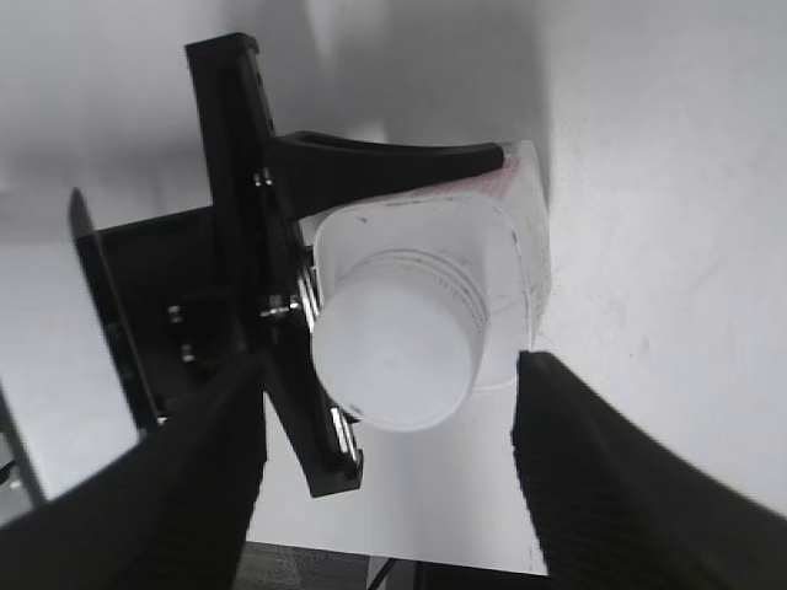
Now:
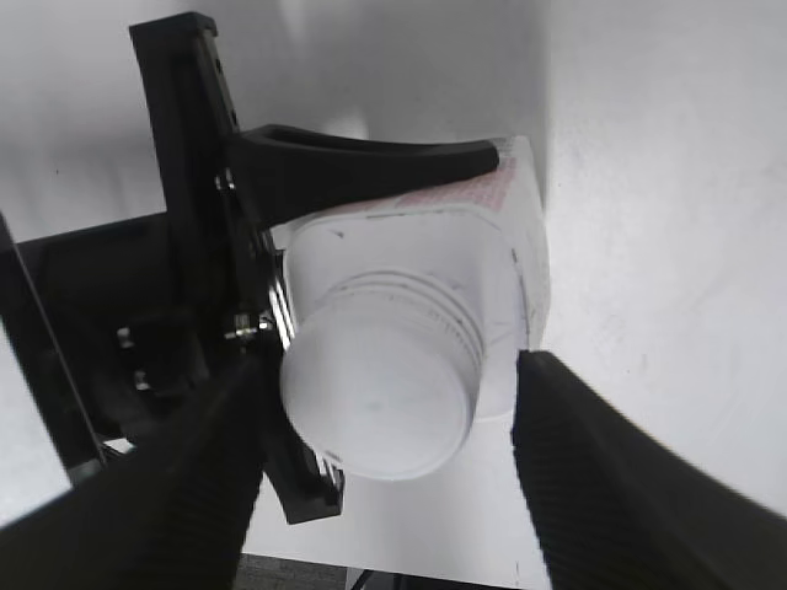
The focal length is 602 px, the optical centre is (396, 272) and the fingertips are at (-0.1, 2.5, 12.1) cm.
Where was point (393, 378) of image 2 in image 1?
[408, 336]
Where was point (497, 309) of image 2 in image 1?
[499, 283]
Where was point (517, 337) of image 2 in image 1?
[517, 309]
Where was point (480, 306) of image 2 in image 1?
[484, 279]
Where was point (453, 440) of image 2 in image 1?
[459, 391]
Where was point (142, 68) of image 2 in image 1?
[194, 80]
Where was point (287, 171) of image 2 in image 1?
[317, 168]
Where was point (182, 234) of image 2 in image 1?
[225, 224]
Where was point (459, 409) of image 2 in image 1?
[464, 362]
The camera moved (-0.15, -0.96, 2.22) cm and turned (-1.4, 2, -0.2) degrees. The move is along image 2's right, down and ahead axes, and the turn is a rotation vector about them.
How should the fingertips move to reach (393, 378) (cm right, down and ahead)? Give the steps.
Same point in image 1: (408, 336)
Lens distortion: small
With the camera's turn undone = (408, 336) rotated by (1.4, -2, 0.2) degrees = (387, 321)
Disparity in y = 321 − 378 = -57 px
Pixels from centre = 321 − 272 = 49 px
Depth = (focal length × move down − pixels from centre × move ahead) / disparity = (602 × (-0.96) − 49 × 2.22) / (-57) = (-577.92 − 108.78) / (-57) = -686.7 / (-57) = 12.0 cm
Right of the camera = (x − centre x) × depth / focal length = (393 − 396) × 12.0 / 602 = -0.1 cm
Down from the camera = (y − centre y) × depth / focal length = (378 − 272) × 12.0 / 602 = 2.1 cm
From the fingertips = (right, down, depth) − fingertips = (-0.1, 2.1, 12.0) − (-0.1, 2.5, 12.1) = (0.0, -0.4, -0.1) cm
Between the fingers? yes
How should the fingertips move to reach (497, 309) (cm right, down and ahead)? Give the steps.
Same point in image 1: (499, 283)
Lens distortion: small
With the camera's turn undone = (499, 283) rotated by (1.4, -2, 0.2) degrees = (477, 269)
Disparity in y = 269 − 309 = -40 px
Pixels from centre = 269 − 272 = -3 px
Depth = (focal length × move down − pixels from centre × move ahead) / disparity = (602 × (-0.96) − (-3) × 2.22) / (-40) = (-577.92 − (-6.66)) / (-40) = -571.26 / (-40) = 14.3 cm
Right of the camera = (x − centre x) × depth / focal length = (497 − 396) × 14.3 / 602 = 2.4 cm
Down from the camera = (y − centre y) × depth / focal length = (309 − 272) × 14.3 / 602 = 0.9 cm
From the fingertips = (right, down, depth) − fingertips = (2.4, 0.9, 14.3) − (-0.1, 2.5, 12.1) = (2.5, -1.6, 2.2) cm
Between the fingers? no
